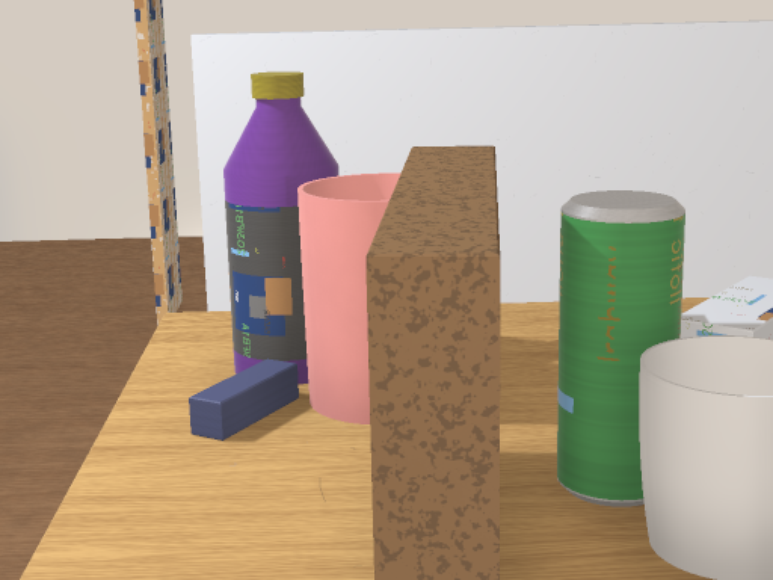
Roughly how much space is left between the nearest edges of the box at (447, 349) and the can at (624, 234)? ~28 millimeters
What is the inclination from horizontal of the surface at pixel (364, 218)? ~89 degrees
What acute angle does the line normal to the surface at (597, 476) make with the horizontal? ~0 degrees
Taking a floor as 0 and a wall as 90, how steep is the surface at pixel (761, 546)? ~82 degrees
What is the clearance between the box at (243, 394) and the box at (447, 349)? ~95 millimeters
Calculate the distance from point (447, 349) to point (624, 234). ~171 millimeters
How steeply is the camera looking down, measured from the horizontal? ~15 degrees
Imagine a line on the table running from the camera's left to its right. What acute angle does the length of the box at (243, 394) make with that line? ~61 degrees
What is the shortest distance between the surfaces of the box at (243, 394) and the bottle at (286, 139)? ~15 millimeters
